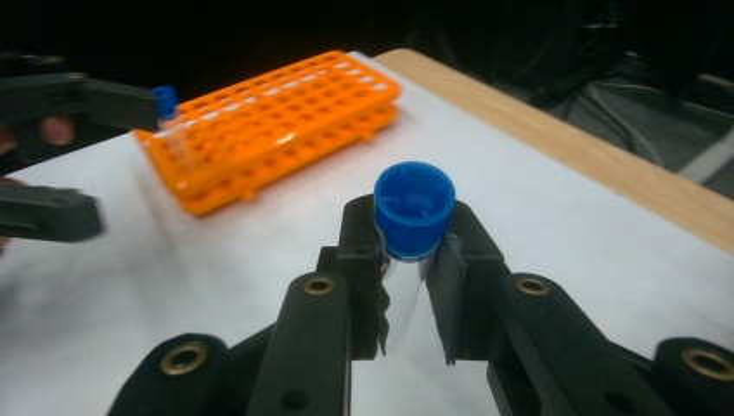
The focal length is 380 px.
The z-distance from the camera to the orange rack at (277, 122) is 0.349 metres.
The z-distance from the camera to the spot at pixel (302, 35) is 1.141 metres.
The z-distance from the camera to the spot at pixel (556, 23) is 1.282 metres.
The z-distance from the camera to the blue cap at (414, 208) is 0.084 metres.
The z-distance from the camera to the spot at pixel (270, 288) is 0.280 metres.
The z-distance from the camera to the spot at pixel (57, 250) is 0.313 metres.
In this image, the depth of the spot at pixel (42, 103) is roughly 0.201 metres.
